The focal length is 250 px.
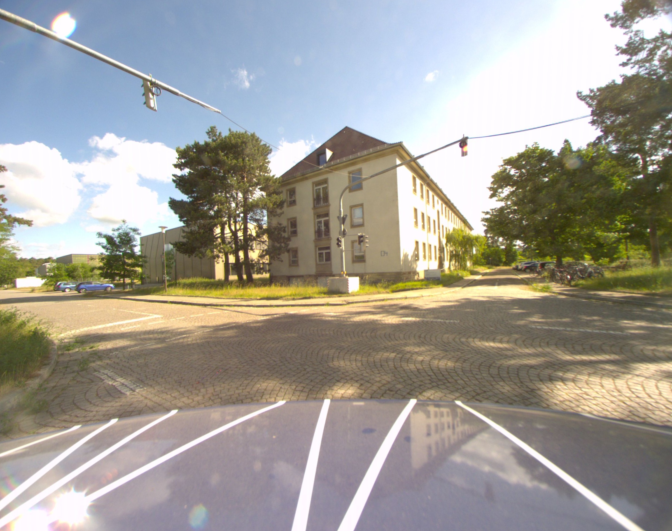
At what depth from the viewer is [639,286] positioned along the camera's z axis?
11.9 metres

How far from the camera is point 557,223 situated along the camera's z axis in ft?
74.6

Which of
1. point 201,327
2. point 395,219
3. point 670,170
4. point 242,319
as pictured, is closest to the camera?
point 201,327

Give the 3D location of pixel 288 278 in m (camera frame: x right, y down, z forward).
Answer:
(-5.79, 1.61, 30.33)

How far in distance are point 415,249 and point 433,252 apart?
8001 millimetres

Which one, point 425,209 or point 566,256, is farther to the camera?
point 425,209

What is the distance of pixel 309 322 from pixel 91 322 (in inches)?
351

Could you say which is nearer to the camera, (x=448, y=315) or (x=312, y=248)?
(x=448, y=315)

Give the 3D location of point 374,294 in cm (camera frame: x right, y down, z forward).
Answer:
(218, 169, 1476)

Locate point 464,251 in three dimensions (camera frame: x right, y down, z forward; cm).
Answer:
(1830, -194, 3729)

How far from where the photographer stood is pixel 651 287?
1185 cm

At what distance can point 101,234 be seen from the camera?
2555cm

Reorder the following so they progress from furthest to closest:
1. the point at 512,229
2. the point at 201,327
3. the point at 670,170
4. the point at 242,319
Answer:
the point at 512,229 → the point at 670,170 → the point at 242,319 → the point at 201,327

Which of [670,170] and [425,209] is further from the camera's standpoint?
[425,209]

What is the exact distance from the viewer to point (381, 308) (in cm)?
1075

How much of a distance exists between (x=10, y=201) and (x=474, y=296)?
5031 centimetres

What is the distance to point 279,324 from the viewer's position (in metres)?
7.95

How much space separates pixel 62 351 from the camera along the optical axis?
17.2ft

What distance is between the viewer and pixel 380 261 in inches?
936

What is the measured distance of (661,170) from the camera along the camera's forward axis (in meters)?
10.9

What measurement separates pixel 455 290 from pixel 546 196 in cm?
1333

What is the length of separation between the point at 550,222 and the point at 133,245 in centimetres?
4339

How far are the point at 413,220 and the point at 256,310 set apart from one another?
64.0ft
